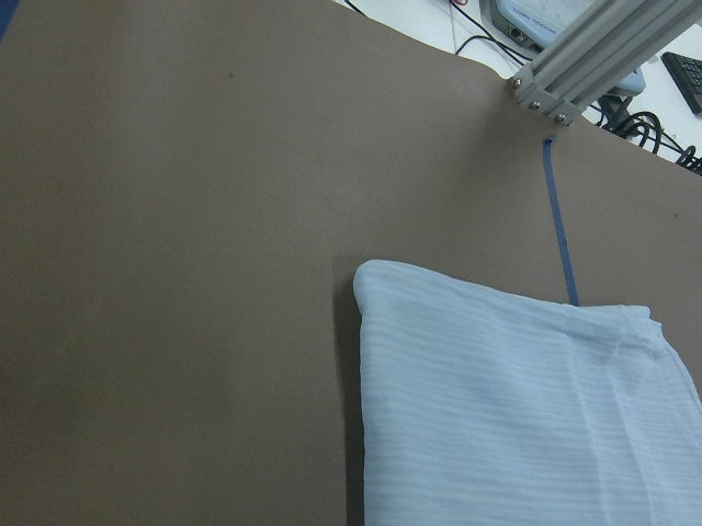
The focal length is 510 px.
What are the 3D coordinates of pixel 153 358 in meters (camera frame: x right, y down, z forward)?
(-0.089, 0.042, 0.229)

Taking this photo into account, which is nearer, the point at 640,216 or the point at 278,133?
the point at 278,133

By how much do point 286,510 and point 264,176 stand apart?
17.8 cm

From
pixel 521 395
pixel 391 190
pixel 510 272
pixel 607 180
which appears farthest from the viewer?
pixel 607 180

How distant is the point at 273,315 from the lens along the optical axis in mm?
266

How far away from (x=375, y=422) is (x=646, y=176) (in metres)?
0.431

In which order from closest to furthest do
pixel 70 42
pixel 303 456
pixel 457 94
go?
pixel 303 456
pixel 70 42
pixel 457 94

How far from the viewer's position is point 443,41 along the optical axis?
0.651 meters

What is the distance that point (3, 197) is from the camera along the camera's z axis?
227mm

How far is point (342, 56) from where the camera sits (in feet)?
1.235

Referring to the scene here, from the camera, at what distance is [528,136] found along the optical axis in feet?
1.477

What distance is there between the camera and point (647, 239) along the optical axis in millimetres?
477

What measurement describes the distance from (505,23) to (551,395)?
1.896ft

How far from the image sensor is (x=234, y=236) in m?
0.274

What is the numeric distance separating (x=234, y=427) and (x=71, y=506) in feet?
0.225

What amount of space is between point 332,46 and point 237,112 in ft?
0.364

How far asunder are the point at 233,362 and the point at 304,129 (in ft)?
0.527

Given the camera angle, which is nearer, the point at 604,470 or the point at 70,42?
the point at 70,42

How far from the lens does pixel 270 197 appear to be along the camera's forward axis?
295 mm

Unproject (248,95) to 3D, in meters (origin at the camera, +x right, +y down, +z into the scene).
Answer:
(-0.064, -0.106, 0.319)

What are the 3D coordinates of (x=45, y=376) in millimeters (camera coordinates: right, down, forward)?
(-124, 45, 206)

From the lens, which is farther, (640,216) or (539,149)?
(640,216)

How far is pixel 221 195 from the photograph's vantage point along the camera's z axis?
0.920 ft
